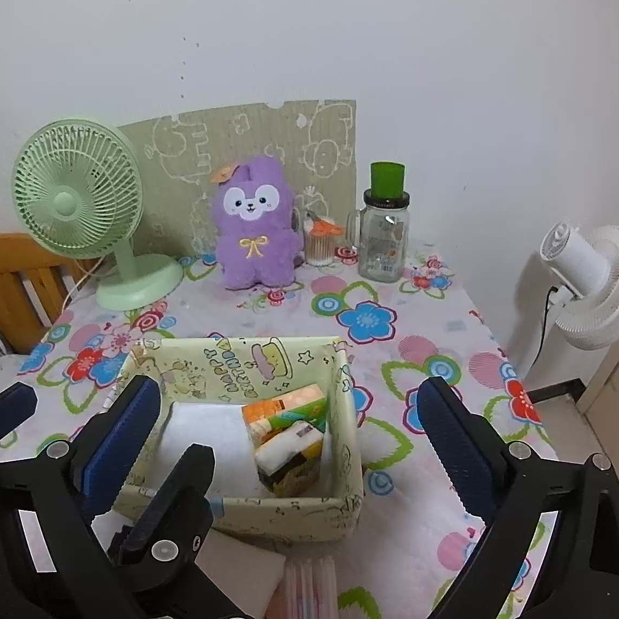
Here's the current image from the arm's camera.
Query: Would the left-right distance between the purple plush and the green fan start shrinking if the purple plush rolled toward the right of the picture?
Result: no
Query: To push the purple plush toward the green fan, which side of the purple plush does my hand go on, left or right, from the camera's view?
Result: right
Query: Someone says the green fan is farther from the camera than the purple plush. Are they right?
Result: no
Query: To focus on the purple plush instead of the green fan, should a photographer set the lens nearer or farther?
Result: farther
